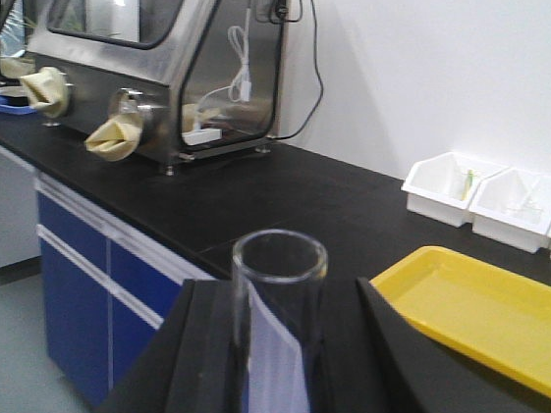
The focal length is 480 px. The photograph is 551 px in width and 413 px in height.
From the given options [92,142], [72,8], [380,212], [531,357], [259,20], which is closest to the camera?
[531,357]

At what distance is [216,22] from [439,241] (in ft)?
2.557

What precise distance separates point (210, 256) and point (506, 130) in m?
0.789

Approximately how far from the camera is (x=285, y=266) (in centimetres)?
10.5

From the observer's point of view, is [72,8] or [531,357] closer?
[531,357]

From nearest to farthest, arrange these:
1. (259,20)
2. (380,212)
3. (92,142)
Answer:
(380,212) < (92,142) < (259,20)

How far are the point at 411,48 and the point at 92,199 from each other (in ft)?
2.953

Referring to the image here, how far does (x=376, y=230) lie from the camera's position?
1.048 meters

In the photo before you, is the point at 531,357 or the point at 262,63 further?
the point at 262,63

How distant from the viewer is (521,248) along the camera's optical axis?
1015 millimetres

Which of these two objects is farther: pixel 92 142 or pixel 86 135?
pixel 86 135

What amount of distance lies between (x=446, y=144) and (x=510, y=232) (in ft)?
1.141

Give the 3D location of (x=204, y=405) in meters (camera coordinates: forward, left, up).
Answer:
(0.078, 0.011, -0.031)

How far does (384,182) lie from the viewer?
135.1 cm

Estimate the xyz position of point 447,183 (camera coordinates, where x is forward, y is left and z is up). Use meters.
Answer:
(1.275, -0.449, 0.060)

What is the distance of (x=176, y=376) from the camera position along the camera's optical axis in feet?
0.278

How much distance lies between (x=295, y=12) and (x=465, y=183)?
0.735 m

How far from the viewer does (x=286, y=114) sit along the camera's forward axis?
1.633 metres

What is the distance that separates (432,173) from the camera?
1215mm

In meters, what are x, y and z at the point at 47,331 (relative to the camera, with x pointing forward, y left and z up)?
(1.534, 0.709, -0.388)

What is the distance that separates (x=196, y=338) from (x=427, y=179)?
117.6 centimetres

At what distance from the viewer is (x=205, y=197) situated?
1.140 metres

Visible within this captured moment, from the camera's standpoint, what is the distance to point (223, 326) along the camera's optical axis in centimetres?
10.0
